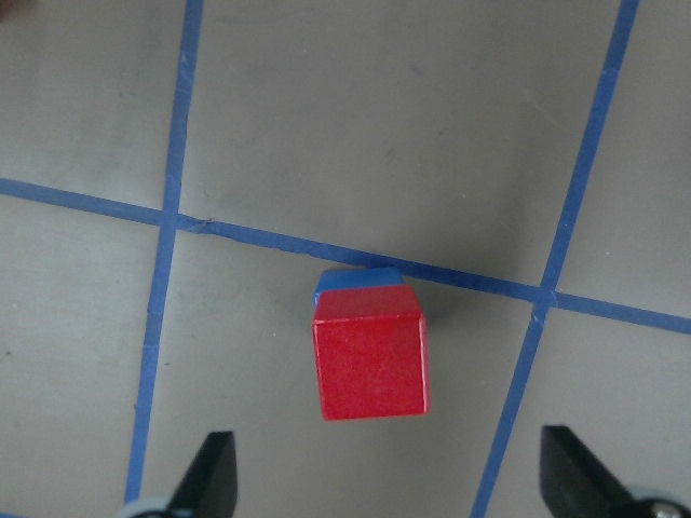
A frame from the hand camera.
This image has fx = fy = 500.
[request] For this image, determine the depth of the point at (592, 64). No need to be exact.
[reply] 0.28m.
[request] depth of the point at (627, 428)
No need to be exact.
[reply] 0.33m.
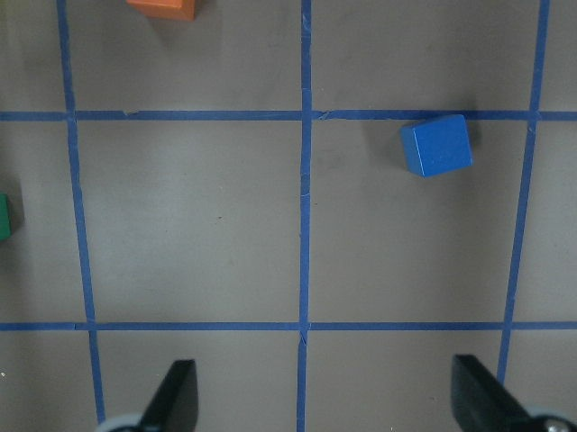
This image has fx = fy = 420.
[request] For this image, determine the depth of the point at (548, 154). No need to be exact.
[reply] 0.45m.
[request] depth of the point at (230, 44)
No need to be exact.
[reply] 0.42m.
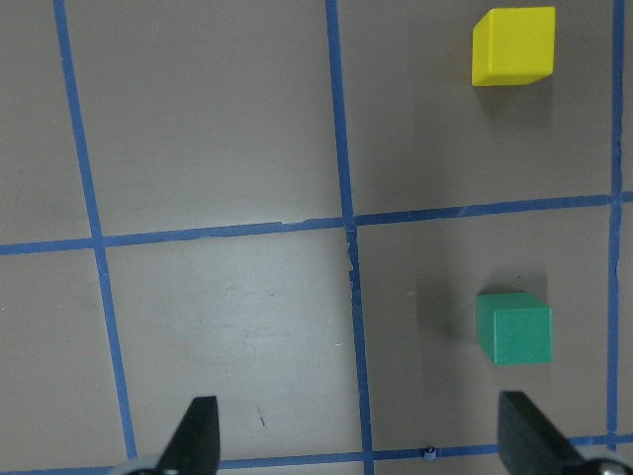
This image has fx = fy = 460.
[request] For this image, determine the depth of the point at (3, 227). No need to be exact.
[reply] 0.44m.
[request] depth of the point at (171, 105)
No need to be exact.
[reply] 0.41m.
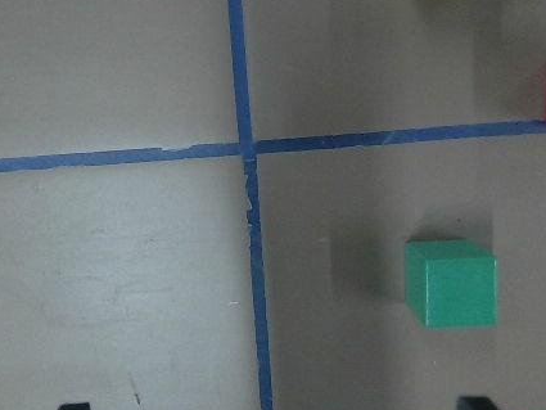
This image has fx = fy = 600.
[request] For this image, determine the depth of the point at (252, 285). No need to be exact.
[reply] 0.46m.
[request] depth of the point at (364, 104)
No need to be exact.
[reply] 0.44m.
